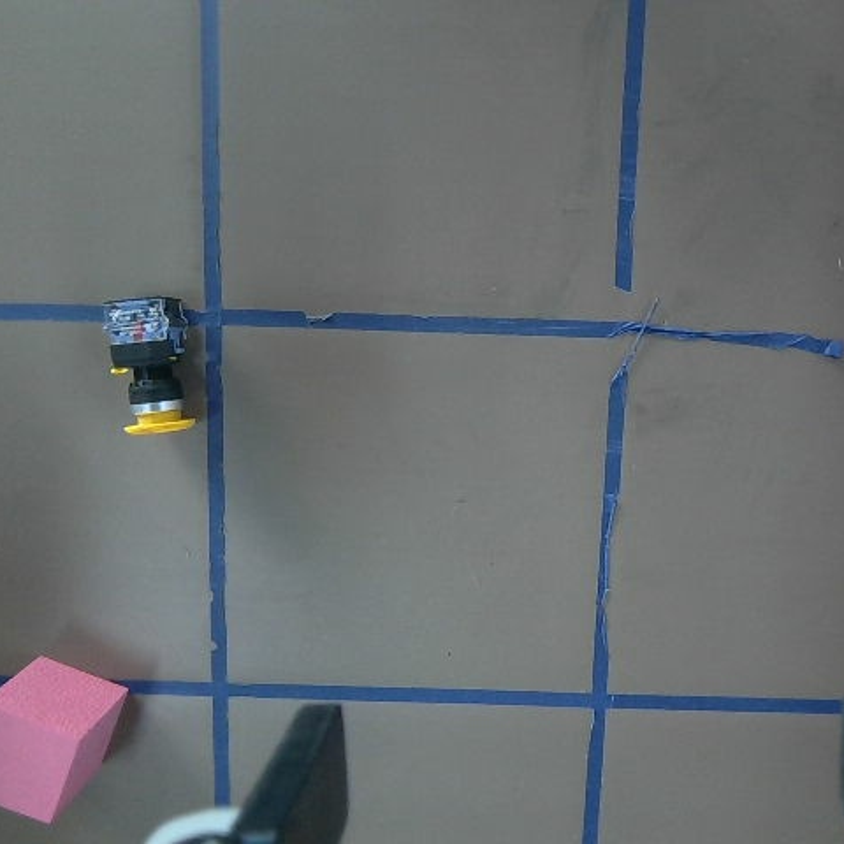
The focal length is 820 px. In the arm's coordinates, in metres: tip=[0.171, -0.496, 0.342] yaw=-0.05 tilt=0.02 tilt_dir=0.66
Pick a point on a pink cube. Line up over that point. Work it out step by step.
Pink cube: at (44, 725)
Going straight down, the gripper lands at: (543, 468)
Offset right in the picture: about -0.287 m
Offset up in the picture: about -0.134 m
Picture right, in the arm's axes = (cos(yaw), sin(yaw)) = (cos(-0.05), sin(-0.05)) = (0.999, -0.050)
Picture up, in the arm's axes = (-sin(yaw), cos(yaw)) = (0.050, 0.999)
Move = offset right * picture right + offset up * picture up = -0.287 * (0.999, -0.050) + (-0.134) * (0.050, 0.999) = (-0.293, -0.120) m
New position = tip + move = (0.171, -0.496) + (-0.293, -0.120) = (-0.122, -0.616) m
Distance to move = sqrt((-0.293)^2 + (-0.120)^2) = 0.317 m
Already lined up (within 0.02 m)? 0.317 >= 0.02, so no
